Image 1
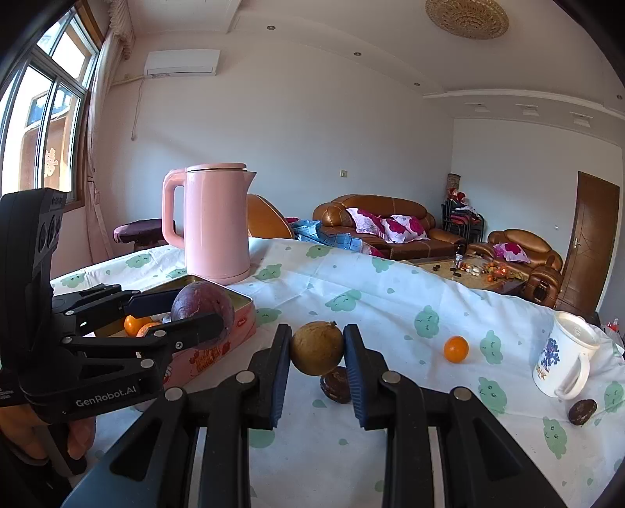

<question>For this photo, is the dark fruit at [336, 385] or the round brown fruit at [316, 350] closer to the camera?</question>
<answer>the round brown fruit</answer>
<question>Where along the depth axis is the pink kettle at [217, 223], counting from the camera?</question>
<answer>40.7 cm</answer>
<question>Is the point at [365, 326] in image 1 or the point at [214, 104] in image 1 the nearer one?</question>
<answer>the point at [365, 326] in image 1</answer>
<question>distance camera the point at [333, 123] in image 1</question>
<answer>260.4 cm</answer>
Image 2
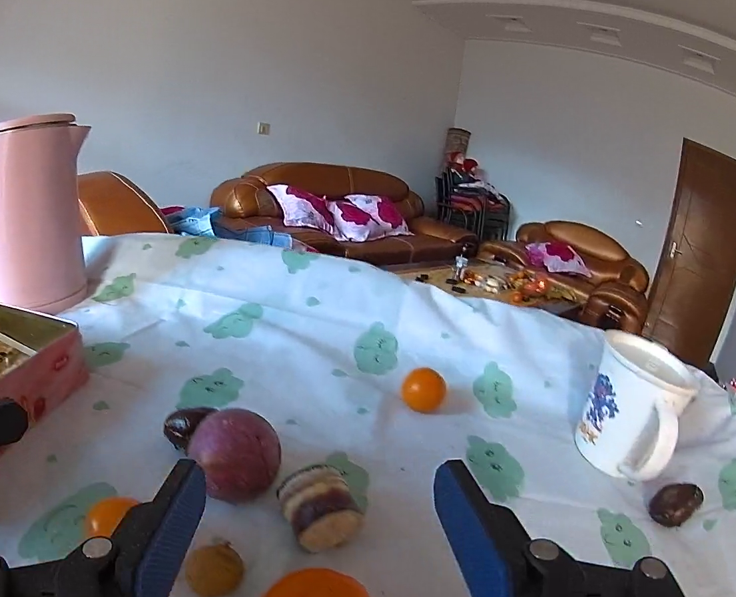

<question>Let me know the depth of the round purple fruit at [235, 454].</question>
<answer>18.0 cm</answer>
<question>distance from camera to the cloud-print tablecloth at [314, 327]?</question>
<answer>41.0 cm</answer>
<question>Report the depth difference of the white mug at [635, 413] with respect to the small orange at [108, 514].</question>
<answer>11.8 cm</answer>
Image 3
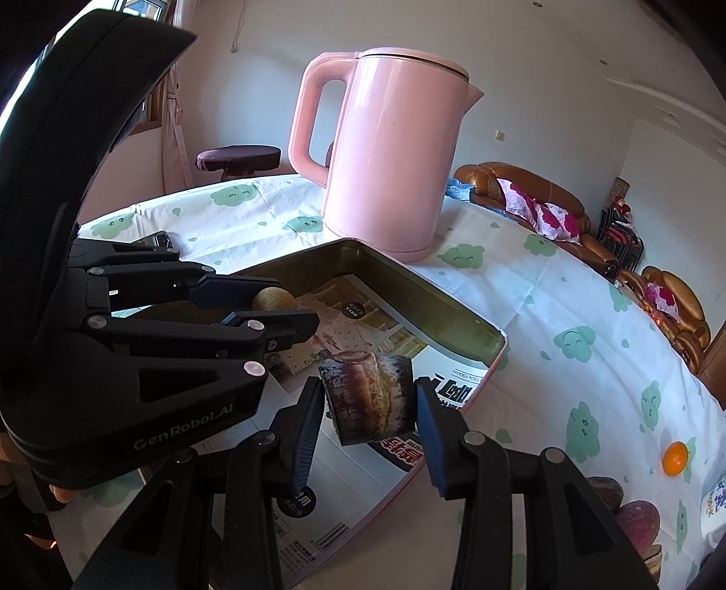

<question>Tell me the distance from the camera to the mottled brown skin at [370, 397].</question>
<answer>10.3 cm</answer>
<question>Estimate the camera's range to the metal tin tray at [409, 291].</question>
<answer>20.9 cm</answer>
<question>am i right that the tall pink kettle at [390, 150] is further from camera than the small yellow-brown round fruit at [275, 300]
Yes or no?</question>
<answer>yes</answer>
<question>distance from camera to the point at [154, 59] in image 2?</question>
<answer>203.8 cm</answer>
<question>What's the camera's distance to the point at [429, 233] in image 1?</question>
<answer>320.5 cm</answer>
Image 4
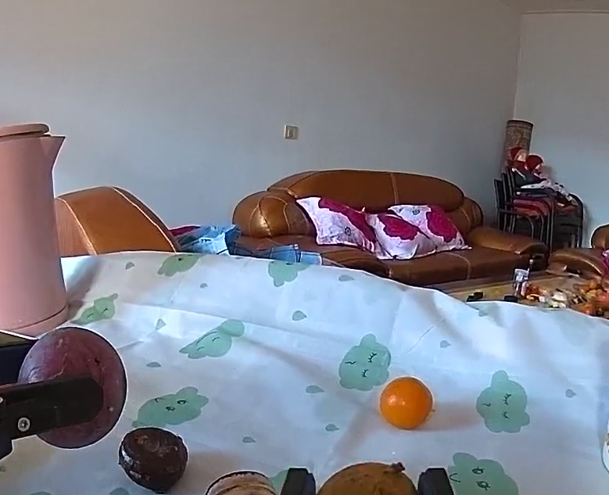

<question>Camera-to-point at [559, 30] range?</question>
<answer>396.5 cm</answer>
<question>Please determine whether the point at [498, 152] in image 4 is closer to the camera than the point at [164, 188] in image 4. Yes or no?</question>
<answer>no</answer>
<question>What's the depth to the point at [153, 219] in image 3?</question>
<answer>25.8 cm</answer>
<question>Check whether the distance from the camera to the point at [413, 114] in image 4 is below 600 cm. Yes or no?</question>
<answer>yes</answer>
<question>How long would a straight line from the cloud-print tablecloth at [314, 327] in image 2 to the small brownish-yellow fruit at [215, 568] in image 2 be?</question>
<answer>28.6 cm</answer>
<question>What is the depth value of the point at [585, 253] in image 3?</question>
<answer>214.0 cm</answer>
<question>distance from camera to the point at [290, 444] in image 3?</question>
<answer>7.6 cm</answer>
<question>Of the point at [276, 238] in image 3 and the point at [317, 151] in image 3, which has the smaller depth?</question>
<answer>the point at [276, 238] in image 3</answer>
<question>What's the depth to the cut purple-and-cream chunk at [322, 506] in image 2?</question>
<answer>17.1 cm</answer>
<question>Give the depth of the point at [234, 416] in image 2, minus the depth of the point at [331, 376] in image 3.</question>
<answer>8.7 cm</answer>
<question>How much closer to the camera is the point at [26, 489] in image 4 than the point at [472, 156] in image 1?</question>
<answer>320.6 cm</answer>
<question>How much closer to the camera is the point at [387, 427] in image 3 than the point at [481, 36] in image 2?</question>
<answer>387.8 cm</answer>
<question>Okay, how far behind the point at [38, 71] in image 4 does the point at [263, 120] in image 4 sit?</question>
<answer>82.2 cm</answer>
